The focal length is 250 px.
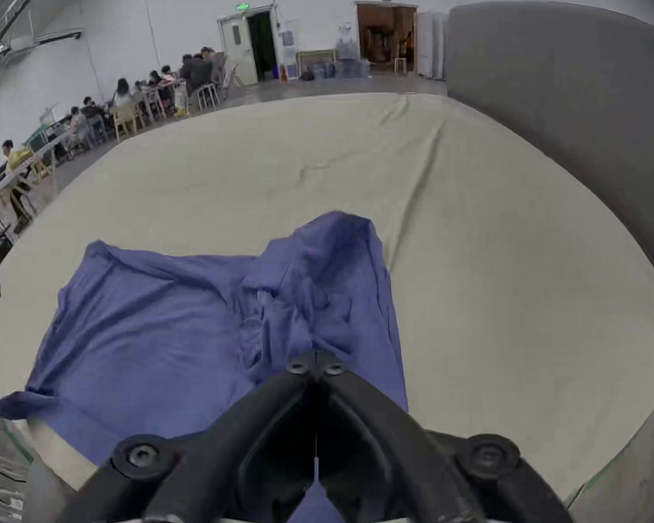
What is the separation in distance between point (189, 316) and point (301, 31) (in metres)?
7.173

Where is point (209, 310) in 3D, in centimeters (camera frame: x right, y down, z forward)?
(-13.8, 6.0, 27.3)

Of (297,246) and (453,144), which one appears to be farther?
(453,144)

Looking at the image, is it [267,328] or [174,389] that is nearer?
[267,328]

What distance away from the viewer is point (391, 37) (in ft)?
16.633

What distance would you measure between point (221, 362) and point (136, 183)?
0.704 meters

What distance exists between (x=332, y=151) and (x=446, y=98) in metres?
0.902

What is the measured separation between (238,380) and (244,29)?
24.712 feet

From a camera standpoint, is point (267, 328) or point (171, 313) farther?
point (171, 313)

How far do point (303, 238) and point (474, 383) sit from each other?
215 mm

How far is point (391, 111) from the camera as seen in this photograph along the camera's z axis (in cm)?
79.0

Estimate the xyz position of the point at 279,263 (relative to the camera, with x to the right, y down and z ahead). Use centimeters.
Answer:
(-3.8, 0.2, 19.9)

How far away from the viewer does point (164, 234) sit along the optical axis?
388 mm

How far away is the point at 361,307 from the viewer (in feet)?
0.609

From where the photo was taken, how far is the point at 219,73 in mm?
3744

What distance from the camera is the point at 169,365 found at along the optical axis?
225mm

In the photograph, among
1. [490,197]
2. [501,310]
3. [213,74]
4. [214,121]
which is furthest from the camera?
[213,74]

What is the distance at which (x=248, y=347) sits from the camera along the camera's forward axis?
16.7 cm

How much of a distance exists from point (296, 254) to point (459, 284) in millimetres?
206

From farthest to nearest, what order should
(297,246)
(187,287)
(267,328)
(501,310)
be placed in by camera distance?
(187,287)
(501,310)
(297,246)
(267,328)

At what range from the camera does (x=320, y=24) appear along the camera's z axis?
4358 millimetres

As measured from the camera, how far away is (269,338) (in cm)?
16.4

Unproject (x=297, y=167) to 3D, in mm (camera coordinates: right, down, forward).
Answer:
(-63, -202, 508)
